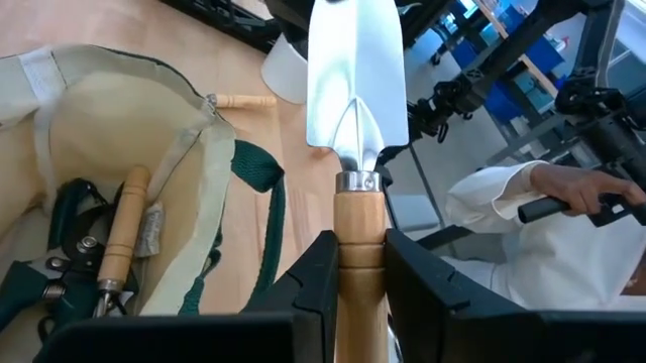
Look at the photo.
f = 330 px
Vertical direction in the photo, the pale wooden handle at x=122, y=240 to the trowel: up.
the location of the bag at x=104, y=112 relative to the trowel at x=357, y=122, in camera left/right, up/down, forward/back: 13.0 cm left, 2.0 cm up and 7.5 cm forward
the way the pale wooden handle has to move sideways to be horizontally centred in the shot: right.
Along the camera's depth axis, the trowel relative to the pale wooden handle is closer.
